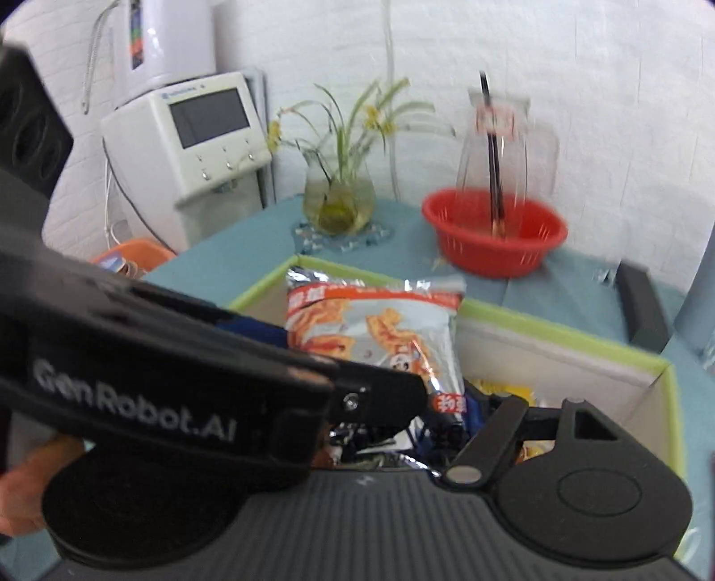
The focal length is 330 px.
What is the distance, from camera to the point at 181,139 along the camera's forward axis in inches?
18.82

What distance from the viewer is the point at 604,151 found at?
0.339 meters

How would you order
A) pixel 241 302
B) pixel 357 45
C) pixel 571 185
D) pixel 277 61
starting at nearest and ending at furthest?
1. pixel 241 302
2. pixel 571 185
3. pixel 357 45
4. pixel 277 61

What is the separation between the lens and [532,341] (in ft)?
0.619

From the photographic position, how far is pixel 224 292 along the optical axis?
0.378m

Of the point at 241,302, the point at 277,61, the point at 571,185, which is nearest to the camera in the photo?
the point at 241,302

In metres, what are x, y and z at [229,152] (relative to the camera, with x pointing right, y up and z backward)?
(-0.269, 0.279, -0.563)

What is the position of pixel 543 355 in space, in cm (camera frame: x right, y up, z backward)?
(11.1, -3.7, -18.9)

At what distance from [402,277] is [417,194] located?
0.222m

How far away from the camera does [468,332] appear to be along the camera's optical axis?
0.688ft

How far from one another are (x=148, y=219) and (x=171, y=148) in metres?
0.261

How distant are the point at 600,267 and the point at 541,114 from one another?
23.3 centimetres

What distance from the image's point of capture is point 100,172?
69.7 centimetres

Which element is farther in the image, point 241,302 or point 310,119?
point 310,119

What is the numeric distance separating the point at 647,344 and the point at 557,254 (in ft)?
0.651

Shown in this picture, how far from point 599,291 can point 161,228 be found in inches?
32.39

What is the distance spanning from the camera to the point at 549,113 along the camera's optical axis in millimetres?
357

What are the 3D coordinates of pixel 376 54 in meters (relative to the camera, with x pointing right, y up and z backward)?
(0.012, 0.392, -0.435)

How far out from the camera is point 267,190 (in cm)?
72.5

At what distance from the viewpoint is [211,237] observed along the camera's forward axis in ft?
1.656

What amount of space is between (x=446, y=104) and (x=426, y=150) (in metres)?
0.087

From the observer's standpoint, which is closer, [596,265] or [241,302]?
[241,302]

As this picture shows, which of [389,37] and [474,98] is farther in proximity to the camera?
[389,37]
